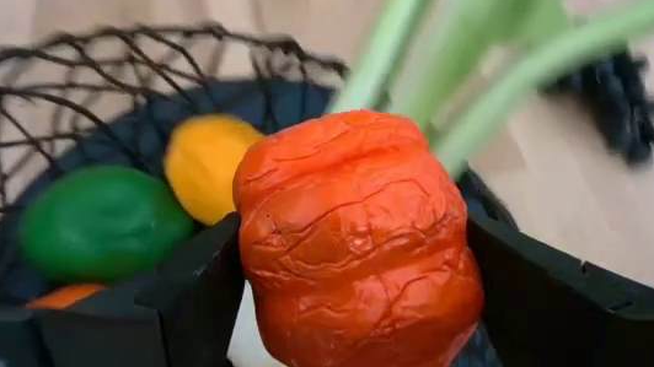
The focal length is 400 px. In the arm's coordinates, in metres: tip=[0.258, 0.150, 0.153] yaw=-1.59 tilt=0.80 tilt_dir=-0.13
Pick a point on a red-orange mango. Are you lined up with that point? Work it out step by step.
Red-orange mango: pixel (354, 231)
Where the gripper would land if lowered vertically: (350, 227)
Error right in the image ≈ -0.005 m
Error up in the image ≈ -0.008 m
Image right, in the arm's axes = (cos(yaw), sin(yaw)) = (cos(-1.59), sin(-1.59)) = (-0.019, -1.000)
Image up, in the arm's axes = (-sin(yaw), cos(yaw)) = (1.000, -0.019)
Move = error right × image right + error up × image up = -0.005 × (-0.019, -1.000) + (-0.008) × (1.000, -0.019) = (-0.008, 0.005) m
Target = tip + move = (0.258, 0.150) + (-0.008, 0.005) = (0.250, 0.155) m
Length of the move = √((-0.008)² + 0.005²) = 0.009 m
Lined up (within 0.02 m)? 0.009 < 0.02, so yes
